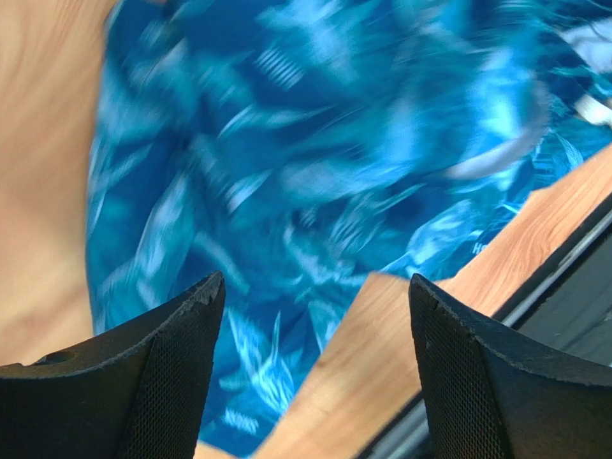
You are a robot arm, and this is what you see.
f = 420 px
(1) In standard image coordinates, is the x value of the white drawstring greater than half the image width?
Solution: Yes.
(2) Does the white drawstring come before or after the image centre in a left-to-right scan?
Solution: After.
